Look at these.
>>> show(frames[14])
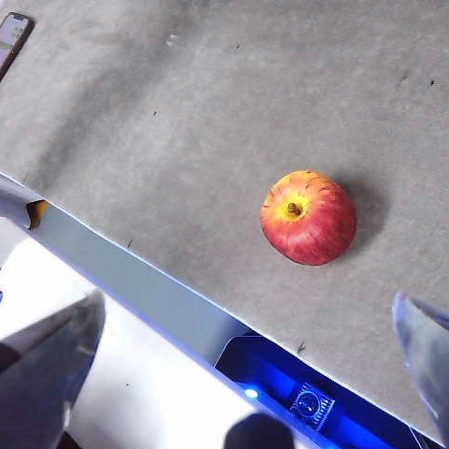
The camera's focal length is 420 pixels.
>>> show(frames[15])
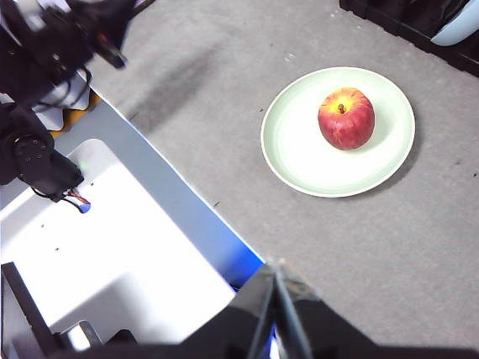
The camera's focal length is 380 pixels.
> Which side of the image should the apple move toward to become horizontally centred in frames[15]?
left
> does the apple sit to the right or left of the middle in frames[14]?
right
